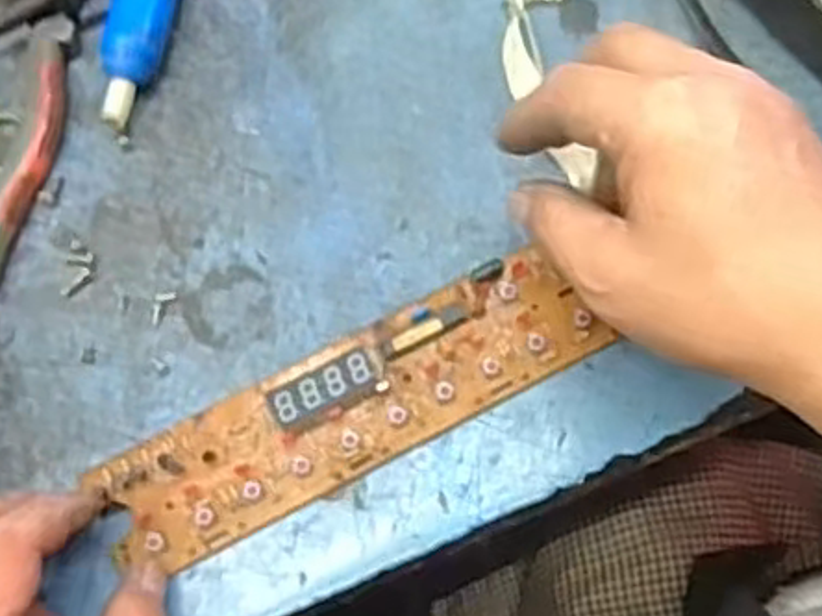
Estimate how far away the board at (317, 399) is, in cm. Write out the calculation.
Edge pixels: (130, 523), (575, 295)
True span ≈ 19.1 cm
Span in the image = √((575 - 130)² + (523 - 295)²) = 500 px
Focal length ≈ 1140 px
Distance = focal length × true span / span in the image = 1140 × 19.1 / 500 = 43.5 cm
